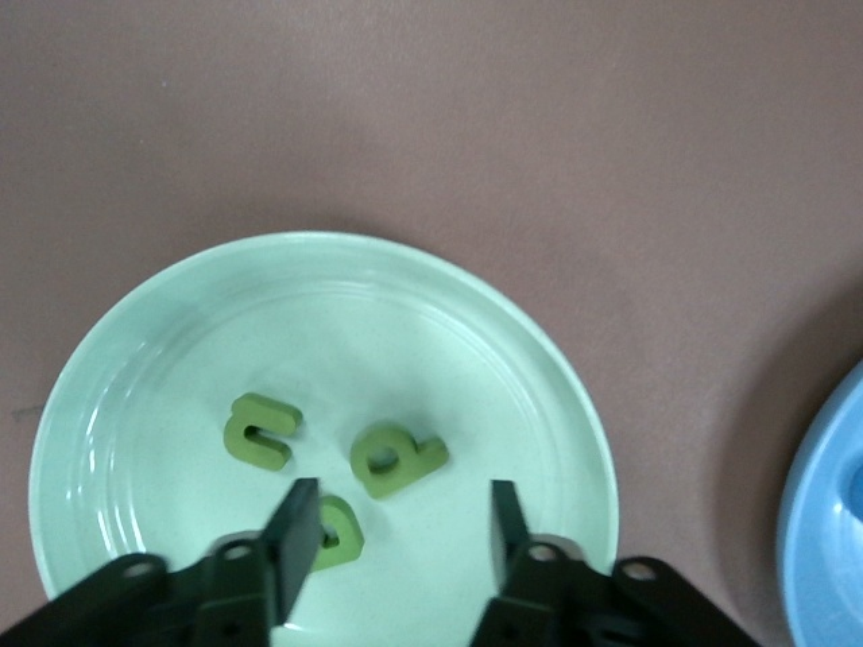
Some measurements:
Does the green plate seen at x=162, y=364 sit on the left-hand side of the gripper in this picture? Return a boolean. True
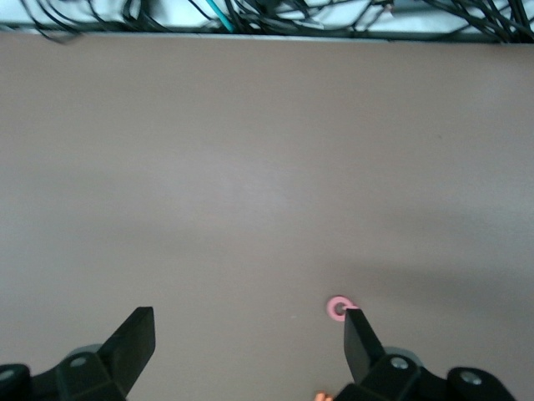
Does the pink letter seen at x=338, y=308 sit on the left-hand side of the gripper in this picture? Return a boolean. False
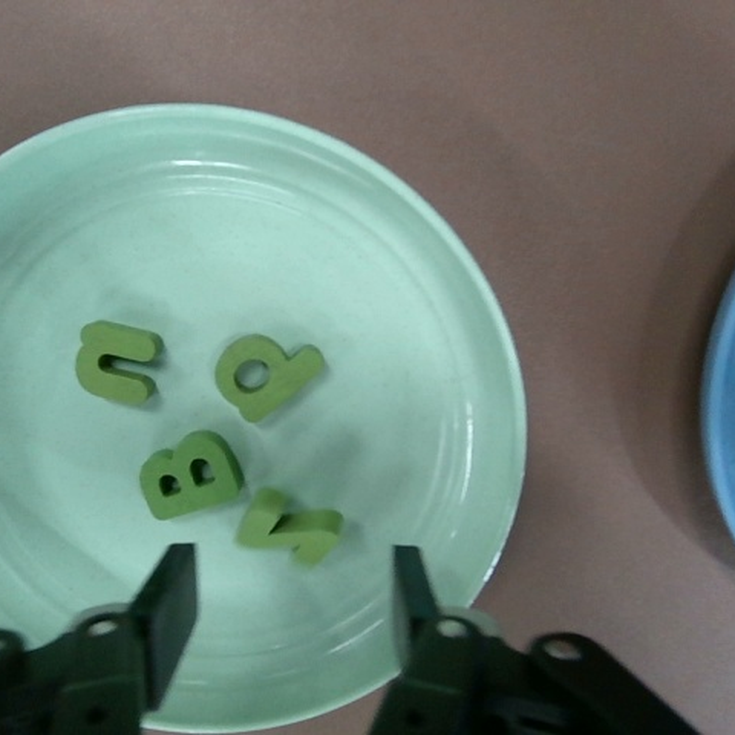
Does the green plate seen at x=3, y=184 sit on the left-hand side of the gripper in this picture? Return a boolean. True
